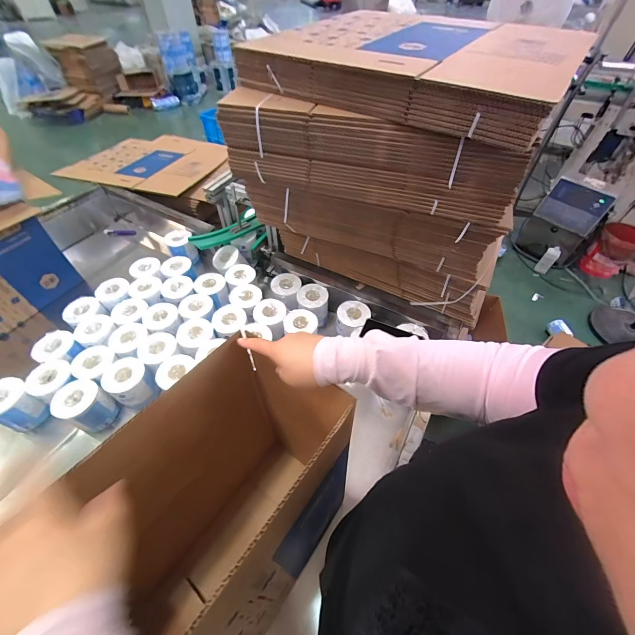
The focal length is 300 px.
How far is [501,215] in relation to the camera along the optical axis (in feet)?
1.866

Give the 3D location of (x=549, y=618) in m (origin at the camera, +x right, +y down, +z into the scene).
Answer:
(0.116, 0.150, 0.149)

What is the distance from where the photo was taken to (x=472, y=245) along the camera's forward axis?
24.91 inches

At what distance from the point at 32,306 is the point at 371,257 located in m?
1.108

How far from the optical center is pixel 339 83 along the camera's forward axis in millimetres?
524

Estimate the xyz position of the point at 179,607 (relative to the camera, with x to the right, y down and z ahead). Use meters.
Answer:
(-0.246, 0.517, 0.534)

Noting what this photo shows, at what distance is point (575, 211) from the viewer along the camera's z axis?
2.100 m

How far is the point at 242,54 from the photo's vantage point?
0.592 metres

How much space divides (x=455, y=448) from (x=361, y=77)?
562mm

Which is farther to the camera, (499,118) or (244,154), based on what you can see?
(244,154)

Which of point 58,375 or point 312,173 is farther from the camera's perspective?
point 58,375

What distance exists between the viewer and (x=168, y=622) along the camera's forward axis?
510 millimetres

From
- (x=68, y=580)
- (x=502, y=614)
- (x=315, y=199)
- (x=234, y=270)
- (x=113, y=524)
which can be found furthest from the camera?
(x=234, y=270)

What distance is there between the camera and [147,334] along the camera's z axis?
818mm

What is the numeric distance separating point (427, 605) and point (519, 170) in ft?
1.991

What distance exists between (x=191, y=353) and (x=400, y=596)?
0.727 metres

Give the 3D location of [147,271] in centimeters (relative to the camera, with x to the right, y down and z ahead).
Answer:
(-55.4, -15.1, 97.8)

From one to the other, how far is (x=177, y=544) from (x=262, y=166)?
2.573ft

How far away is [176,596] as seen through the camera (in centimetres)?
54.2

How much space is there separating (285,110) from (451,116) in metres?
0.292

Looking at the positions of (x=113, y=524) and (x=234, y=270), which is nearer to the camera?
(x=113, y=524)

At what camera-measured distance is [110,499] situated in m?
0.274

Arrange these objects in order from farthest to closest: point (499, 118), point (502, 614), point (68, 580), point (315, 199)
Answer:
point (315, 199)
point (499, 118)
point (68, 580)
point (502, 614)
